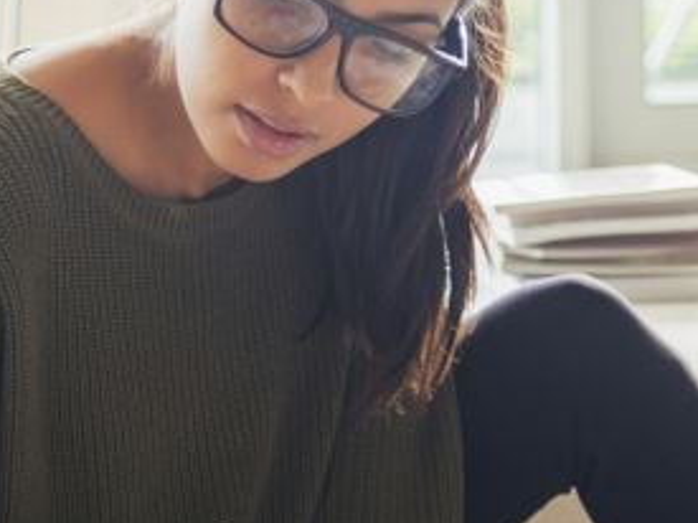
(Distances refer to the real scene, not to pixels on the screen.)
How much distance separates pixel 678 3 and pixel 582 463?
2324 millimetres

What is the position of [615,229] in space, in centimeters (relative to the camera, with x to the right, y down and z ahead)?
(25, -3, 201)

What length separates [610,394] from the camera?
129cm

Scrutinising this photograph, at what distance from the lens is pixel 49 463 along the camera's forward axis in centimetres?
117

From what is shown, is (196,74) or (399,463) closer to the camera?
(196,74)

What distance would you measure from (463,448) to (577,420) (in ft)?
0.24

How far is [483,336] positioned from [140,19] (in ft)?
0.98

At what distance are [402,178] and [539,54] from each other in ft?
7.52

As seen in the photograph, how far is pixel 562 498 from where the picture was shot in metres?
1.63

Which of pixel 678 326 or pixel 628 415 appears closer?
pixel 628 415

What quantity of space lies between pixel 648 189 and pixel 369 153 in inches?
31.4

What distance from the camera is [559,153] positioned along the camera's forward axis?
11.3 ft

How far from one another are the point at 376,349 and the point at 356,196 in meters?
0.09

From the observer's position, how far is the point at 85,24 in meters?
3.20

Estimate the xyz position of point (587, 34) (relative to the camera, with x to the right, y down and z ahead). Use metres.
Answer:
(0.39, -0.37, 3.44)

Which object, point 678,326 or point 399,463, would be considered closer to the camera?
point 399,463

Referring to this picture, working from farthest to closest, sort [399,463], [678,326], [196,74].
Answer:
[678,326], [399,463], [196,74]

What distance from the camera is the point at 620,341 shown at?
4.28ft

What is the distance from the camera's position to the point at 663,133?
353 centimetres

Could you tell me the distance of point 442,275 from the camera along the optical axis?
1283 millimetres

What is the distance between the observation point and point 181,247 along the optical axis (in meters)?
1.20

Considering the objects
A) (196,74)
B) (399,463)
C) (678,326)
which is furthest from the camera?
(678,326)

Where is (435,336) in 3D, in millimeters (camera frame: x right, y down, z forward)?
(52, 45, 1261)
